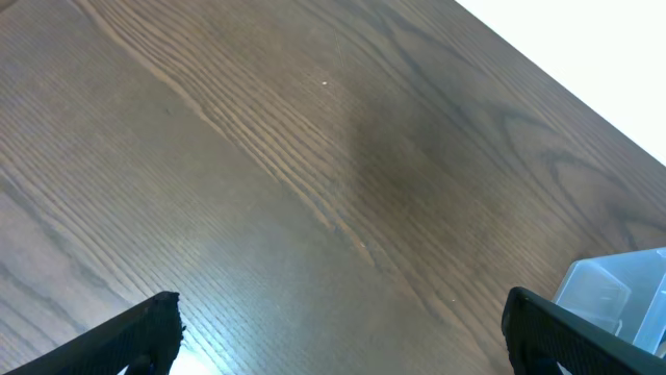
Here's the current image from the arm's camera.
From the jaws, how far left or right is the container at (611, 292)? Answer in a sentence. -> The lateral move that lines the hand up with the container at (611, 292) is 0.324 m to the right.
